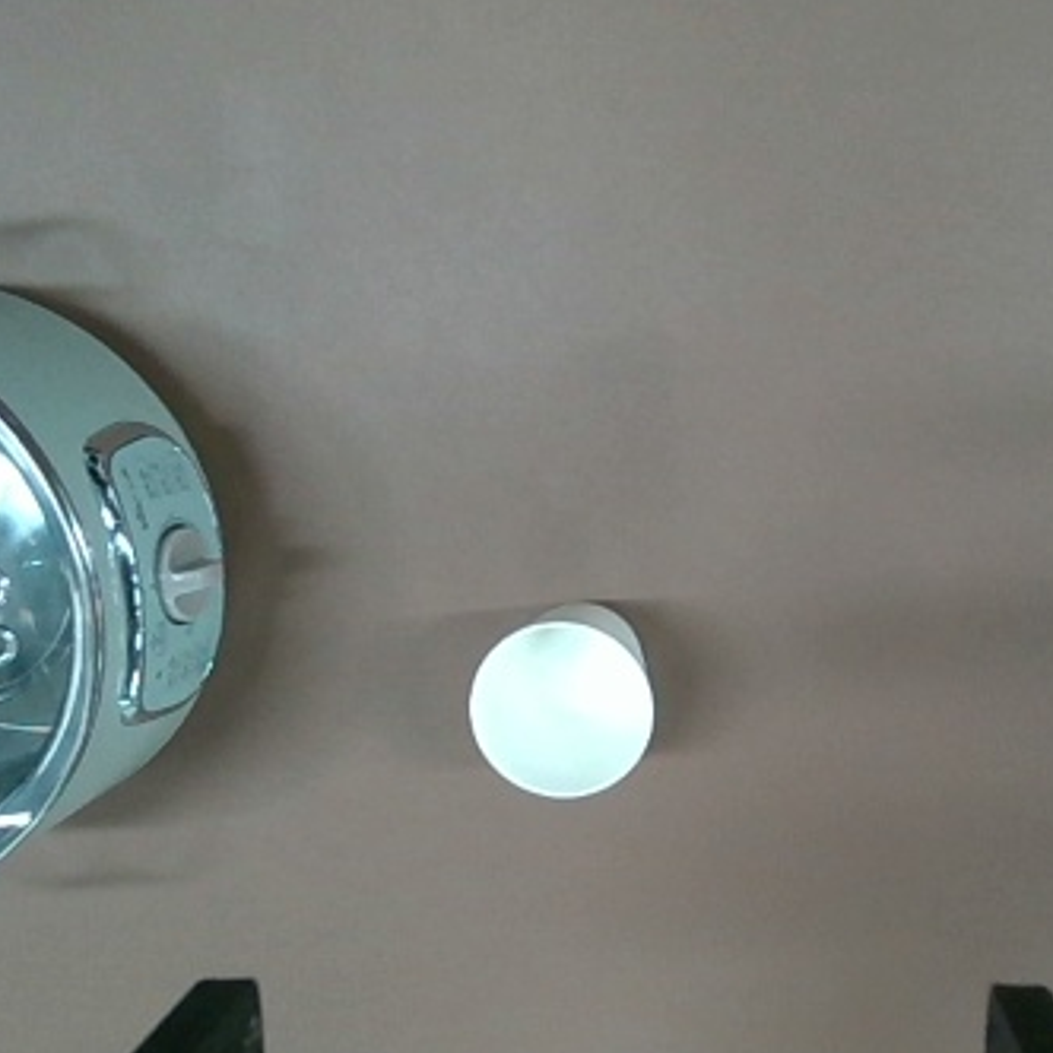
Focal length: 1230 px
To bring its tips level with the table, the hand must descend 42.9 cm.
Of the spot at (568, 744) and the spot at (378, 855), the spot at (378, 855) is lower.
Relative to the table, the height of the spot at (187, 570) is 8.7 cm.
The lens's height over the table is 57.7 cm.
